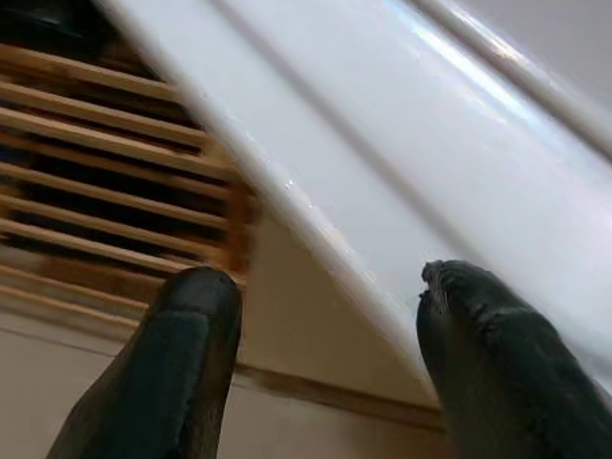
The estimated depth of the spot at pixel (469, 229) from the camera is 13.5 cm.
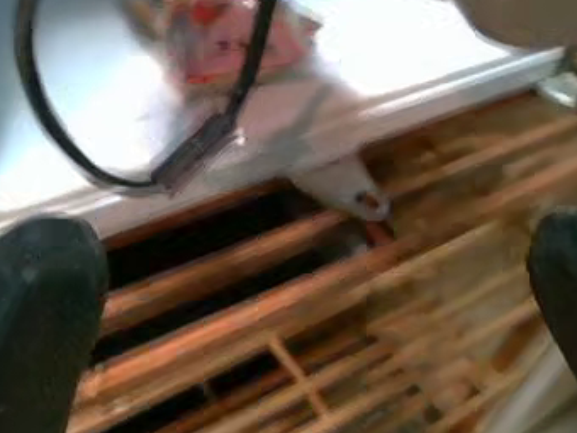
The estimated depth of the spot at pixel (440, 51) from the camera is 37.0 cm.
